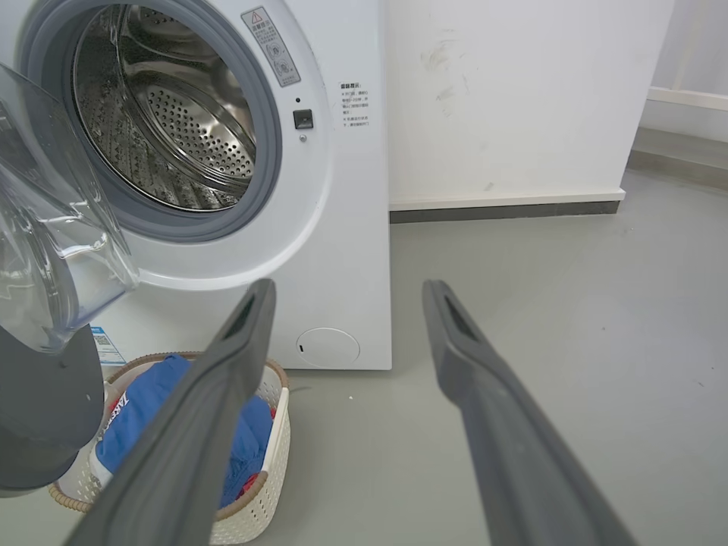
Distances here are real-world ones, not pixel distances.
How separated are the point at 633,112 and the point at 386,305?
0.918m

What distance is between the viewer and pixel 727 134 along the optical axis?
1351 millimetres

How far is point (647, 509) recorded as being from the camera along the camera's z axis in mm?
537

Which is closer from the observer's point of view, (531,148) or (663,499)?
(663,499)

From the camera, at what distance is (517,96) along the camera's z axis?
3.187 ft

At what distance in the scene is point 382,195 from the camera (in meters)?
0.488

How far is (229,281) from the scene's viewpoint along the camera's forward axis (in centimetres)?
59.4

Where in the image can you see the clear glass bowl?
(3,189)

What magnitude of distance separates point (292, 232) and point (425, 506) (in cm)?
44.7

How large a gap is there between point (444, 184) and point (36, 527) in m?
1.153

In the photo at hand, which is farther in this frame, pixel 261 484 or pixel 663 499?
pixel 663 499

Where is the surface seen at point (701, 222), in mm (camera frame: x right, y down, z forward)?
(978, -146, 1110)

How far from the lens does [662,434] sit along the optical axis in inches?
24.50

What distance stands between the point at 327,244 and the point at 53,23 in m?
0.416

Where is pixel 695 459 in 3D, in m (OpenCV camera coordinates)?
(0.514, 0.289, 0.589)

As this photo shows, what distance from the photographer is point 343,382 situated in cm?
73.3

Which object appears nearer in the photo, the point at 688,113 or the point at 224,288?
the point at 224,288

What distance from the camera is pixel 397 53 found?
894 millimetres
